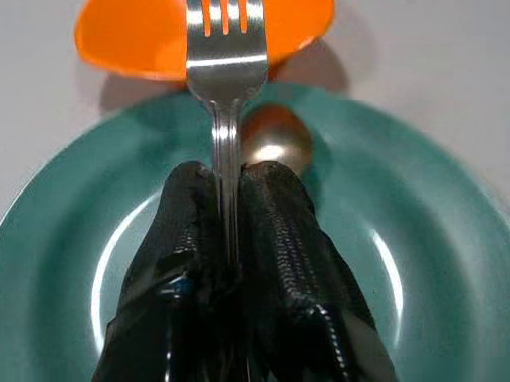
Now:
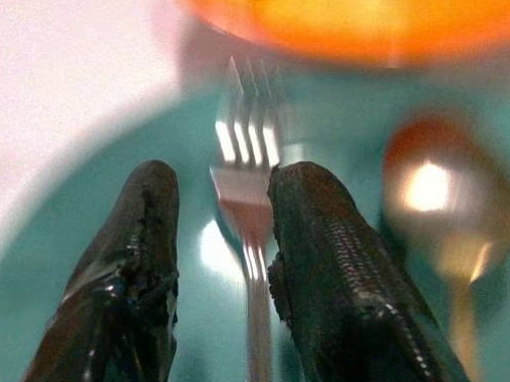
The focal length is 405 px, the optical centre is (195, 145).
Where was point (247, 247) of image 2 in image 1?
hidden
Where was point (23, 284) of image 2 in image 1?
[0, 261]
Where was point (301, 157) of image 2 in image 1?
hidden
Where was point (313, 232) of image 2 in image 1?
on the gripper
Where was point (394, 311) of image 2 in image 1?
on the gripper
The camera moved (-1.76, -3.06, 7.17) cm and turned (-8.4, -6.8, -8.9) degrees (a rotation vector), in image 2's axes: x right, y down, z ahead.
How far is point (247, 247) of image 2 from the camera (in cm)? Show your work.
In image 1: hidden, so can't triangulate
Estimated depth ≈ 12.7 cm
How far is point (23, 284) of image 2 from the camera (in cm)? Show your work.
In image 1: (0, 261)
Lens distortion: small
With the camera's turn undone = (0, 261) rotated by (8.4, 6.8, 8.9) degrees = (50, 170)
Parallax in y = 170 - 284 = -114 px
Pixels from centre = 170 - 145 = 25 px
Depth = (focal length × move down - pixels from centre × move ahead) / parallax = (405 × (-3.06) - 25 × 7.17) / (-114) = (-1239.3 - 179.25) / (-114) = -1418.55 / (-114) = 12.4 cm
